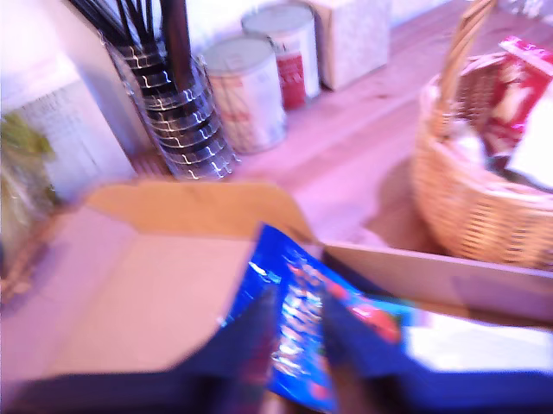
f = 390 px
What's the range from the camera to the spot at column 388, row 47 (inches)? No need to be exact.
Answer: approx. 24 in
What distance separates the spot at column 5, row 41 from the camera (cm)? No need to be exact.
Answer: approx. 41 cm
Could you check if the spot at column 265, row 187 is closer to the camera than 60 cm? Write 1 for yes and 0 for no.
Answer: 1
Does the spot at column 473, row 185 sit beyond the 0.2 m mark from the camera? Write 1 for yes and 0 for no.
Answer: 1
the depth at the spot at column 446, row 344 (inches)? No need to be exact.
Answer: approx. 12 in
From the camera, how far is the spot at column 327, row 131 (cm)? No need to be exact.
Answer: approx. 54 cm
